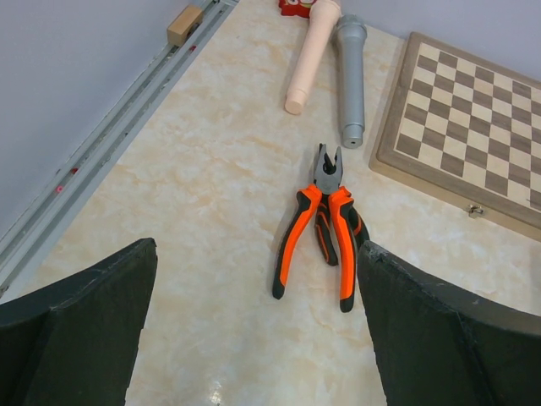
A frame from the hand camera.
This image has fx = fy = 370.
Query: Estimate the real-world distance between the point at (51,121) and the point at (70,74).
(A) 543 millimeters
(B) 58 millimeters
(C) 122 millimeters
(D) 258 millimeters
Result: B
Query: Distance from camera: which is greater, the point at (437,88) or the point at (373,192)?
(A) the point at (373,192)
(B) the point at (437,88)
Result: B
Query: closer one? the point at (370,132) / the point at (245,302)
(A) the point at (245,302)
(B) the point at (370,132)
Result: A
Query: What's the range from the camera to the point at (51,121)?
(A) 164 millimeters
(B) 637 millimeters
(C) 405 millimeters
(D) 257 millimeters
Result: C
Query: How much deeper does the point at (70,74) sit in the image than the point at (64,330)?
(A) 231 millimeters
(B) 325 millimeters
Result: B
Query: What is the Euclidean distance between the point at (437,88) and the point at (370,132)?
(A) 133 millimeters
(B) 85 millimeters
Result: A
